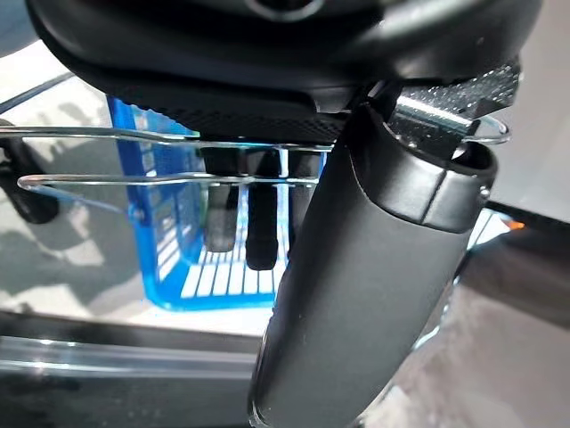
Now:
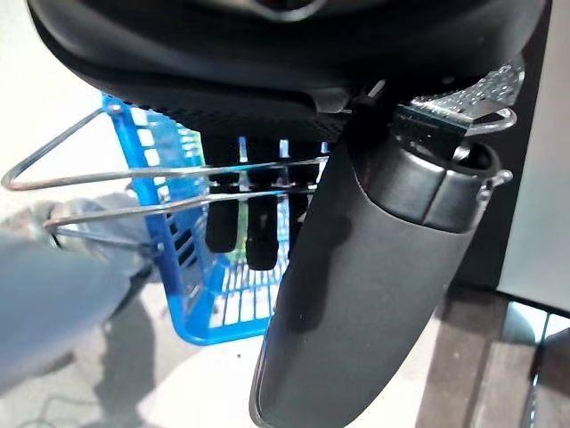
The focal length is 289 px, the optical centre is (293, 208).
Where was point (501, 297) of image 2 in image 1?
hidden
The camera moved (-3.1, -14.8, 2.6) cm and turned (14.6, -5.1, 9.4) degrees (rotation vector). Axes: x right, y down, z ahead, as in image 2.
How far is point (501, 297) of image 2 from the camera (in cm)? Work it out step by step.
Match in image 1: hidden, so can't triangulate
Estimated depth ≈ 68.7 cm
